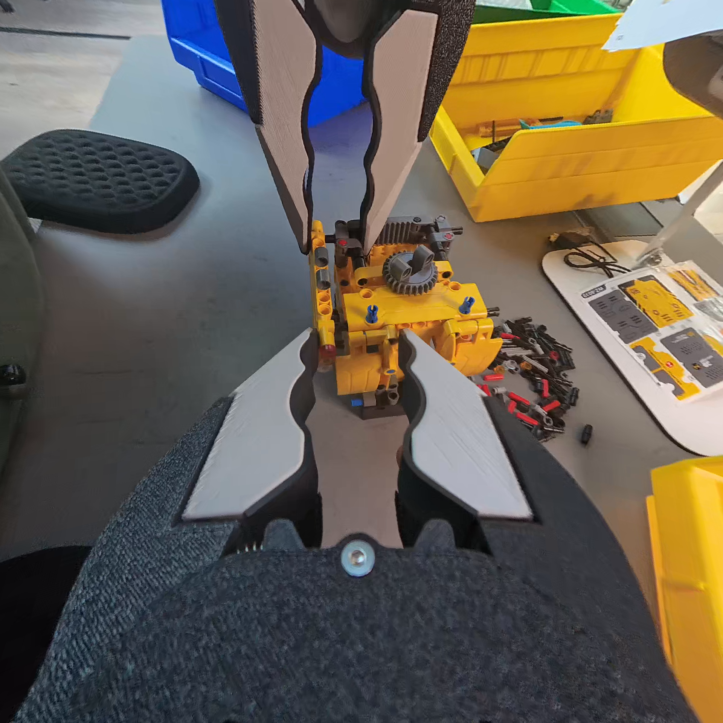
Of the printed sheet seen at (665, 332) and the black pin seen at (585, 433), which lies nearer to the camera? the black pin
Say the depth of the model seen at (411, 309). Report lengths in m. 0.154 m
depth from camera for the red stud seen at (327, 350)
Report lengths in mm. 142 mm
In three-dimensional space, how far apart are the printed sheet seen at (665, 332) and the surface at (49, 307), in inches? 20.9 in
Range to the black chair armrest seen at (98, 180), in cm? 29.5 cm
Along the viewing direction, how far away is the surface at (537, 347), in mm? 266 mm
